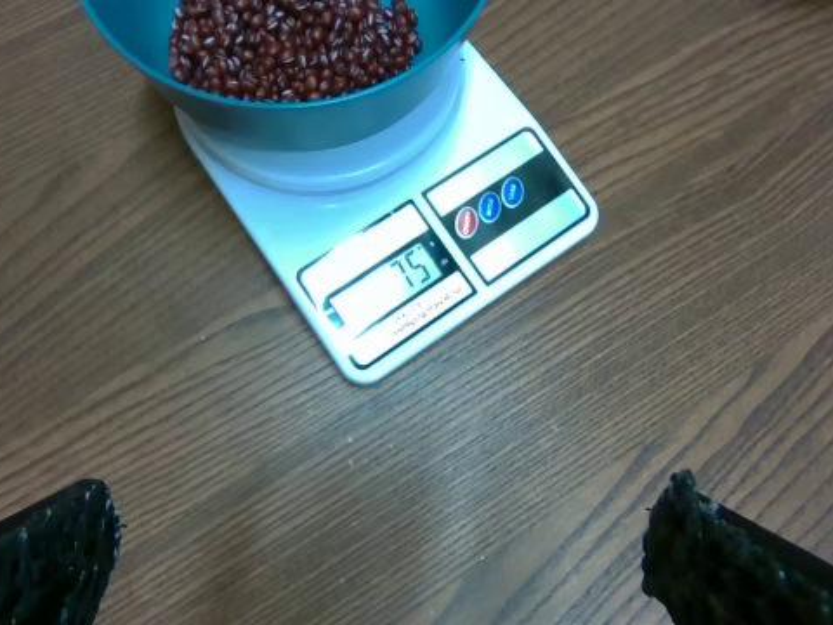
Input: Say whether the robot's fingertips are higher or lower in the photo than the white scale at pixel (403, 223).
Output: lower
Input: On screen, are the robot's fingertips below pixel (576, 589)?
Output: no
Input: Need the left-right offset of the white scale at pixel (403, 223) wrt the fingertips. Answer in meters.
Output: 0.005 metres to the right
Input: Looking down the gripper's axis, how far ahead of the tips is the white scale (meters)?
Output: about 0.192 metres
